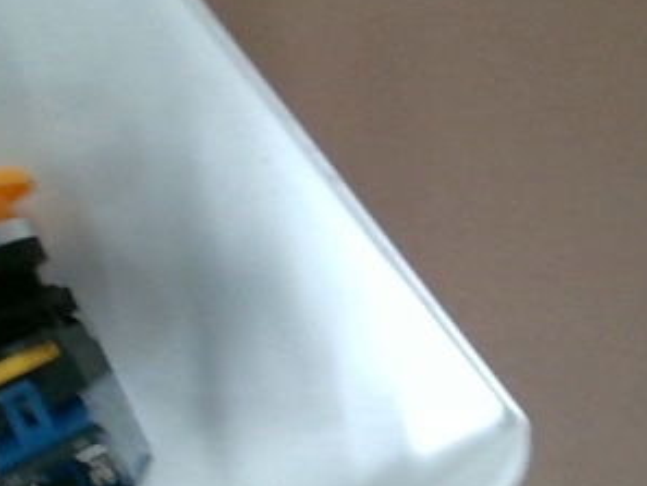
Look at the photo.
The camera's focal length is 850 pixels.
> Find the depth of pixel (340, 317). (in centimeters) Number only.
21.7
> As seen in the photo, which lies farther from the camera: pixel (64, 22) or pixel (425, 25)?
pixel (425, 25)
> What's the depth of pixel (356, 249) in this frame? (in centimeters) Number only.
21.9
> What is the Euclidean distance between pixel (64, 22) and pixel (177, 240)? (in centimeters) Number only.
6.6
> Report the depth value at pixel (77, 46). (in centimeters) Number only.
21.9
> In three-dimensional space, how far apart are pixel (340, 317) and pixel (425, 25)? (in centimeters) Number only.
25.0
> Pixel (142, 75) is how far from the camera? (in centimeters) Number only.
21.9
